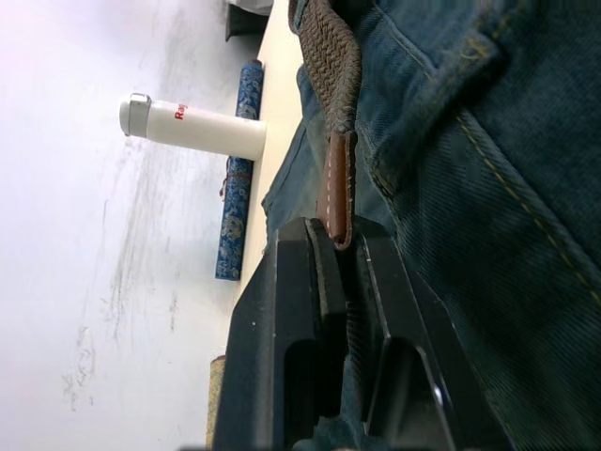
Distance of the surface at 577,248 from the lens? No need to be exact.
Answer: 0.07 metres
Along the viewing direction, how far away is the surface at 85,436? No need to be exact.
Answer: 0.50 metres
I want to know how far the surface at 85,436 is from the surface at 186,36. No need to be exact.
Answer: 0.85 metres
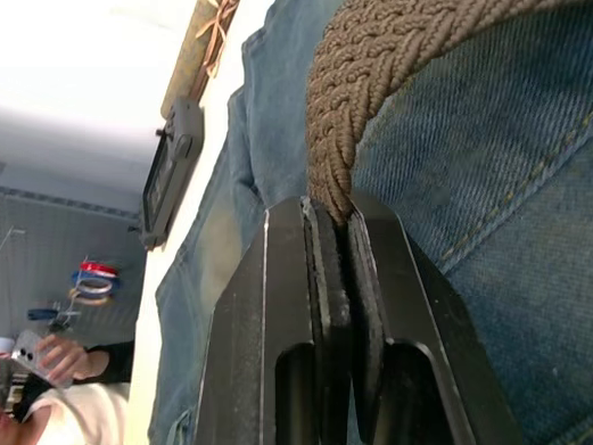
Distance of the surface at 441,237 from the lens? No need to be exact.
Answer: 0.11 metres
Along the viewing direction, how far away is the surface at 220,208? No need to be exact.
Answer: 0.39 metres
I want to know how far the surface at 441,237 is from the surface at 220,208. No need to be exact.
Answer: 0.30 metres
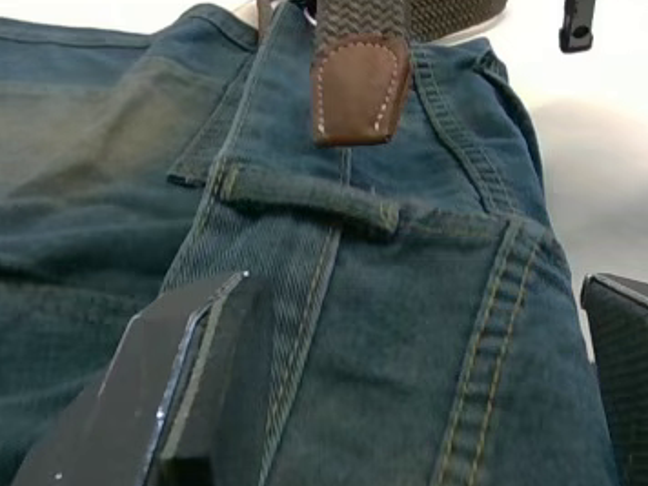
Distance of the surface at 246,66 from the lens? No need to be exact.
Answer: 0.38 metres
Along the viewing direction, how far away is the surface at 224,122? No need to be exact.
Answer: 0.33 metres
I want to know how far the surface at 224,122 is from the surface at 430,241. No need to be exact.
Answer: 0.14 metres
